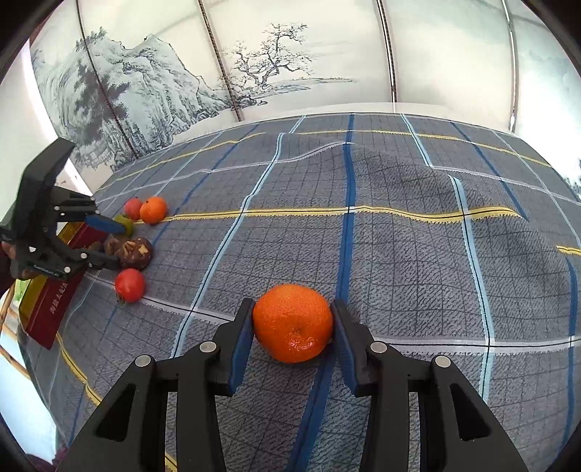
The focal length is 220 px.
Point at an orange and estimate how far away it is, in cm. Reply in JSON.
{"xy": [293, 324], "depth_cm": 9.7}
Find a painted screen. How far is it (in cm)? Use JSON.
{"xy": [254, 65], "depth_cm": 49.8}
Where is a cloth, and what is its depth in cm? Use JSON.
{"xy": [399, 236], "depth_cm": 15.0}
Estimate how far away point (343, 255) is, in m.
0.15
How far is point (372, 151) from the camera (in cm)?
21.0
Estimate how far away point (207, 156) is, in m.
0.38
